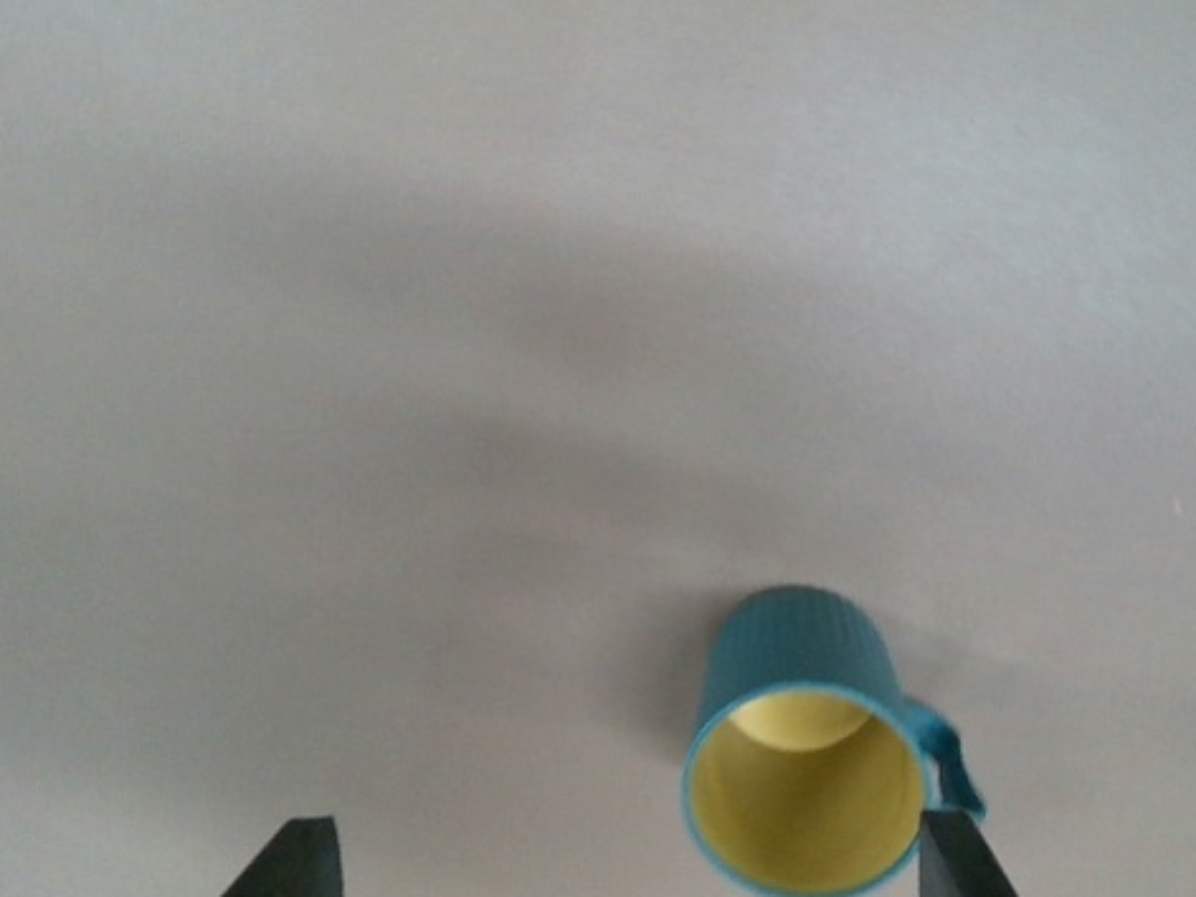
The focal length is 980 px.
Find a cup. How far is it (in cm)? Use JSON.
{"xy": [809, 766], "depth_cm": 39.9}
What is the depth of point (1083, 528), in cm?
38.0
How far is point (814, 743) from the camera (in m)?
0.408
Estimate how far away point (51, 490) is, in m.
0.418
